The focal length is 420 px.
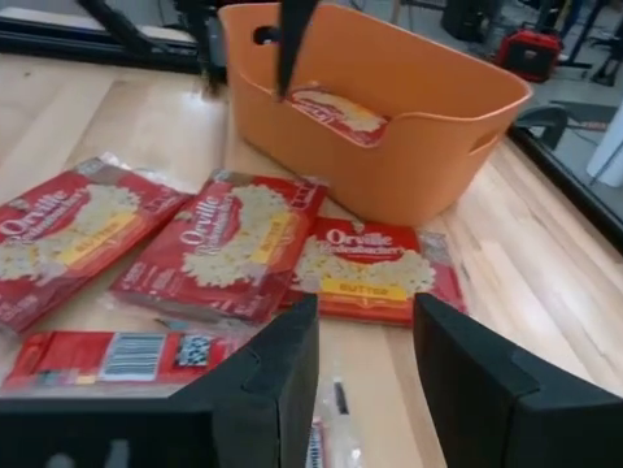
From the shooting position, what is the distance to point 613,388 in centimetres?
28.0

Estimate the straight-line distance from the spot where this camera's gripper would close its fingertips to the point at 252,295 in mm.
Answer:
171

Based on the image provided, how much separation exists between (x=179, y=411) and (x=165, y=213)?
0.310m

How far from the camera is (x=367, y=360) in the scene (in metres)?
0.269

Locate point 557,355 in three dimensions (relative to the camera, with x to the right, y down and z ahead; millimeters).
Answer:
(179, 88, 295)

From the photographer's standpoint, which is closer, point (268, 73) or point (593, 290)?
point (593, 290)

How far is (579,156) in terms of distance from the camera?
2.479 metres

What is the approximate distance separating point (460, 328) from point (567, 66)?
15.416 feet

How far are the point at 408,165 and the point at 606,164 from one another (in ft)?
8.208

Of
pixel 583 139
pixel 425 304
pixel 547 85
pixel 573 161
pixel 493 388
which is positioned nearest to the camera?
pixel 493 388

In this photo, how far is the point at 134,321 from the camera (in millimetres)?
267

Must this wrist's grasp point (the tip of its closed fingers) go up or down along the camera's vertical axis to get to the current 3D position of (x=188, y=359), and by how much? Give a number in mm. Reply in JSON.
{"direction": "down", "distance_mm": 49}

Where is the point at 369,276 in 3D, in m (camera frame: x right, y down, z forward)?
(0.043, 0.031, 0.308)

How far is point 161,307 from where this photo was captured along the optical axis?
0.263 m

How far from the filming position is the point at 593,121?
2992mm

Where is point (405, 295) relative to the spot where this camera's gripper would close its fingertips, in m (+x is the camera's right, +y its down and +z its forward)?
(0.052, 0.025, 0.190)

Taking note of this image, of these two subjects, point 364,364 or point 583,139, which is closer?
point 364,364

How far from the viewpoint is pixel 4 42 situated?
521 millimetres

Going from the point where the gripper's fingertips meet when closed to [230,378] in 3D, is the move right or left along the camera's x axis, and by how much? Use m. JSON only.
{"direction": "left", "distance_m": 0.028}

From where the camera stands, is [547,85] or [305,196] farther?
[547,85]

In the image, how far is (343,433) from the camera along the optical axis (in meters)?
0.217

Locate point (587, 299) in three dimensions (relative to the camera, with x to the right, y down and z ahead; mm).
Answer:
(237, 56, 346)

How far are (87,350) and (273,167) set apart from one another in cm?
25.3

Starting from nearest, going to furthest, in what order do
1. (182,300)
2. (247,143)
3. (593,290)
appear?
(182,300) < (593,290) < (247,143)

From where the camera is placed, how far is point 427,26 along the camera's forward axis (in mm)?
4181

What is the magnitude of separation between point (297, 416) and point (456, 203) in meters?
0.393

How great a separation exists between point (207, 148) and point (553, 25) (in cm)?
431.0
